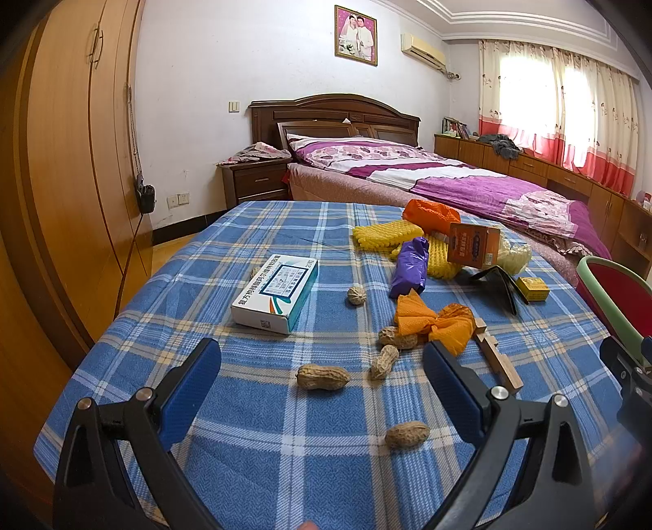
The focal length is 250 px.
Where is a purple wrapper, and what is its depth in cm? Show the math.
Pixel: (410, 273)
Edges: (396, 265), (427, 271)
Apparent size = √((427 - 396)² + (271 - 265)²) = 32 px
Real size ≈ 3.0 cm
Depth = focal length × real size / apparent size = 250 × 3.0 / 32 = 23.4 cm
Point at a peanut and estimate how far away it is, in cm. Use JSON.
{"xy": [311, 376], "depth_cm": 13.9}
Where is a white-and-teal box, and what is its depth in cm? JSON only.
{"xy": [270, 302], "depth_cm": 19.0}
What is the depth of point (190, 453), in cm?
9.8
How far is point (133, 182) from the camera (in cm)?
105.1
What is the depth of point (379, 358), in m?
0.156
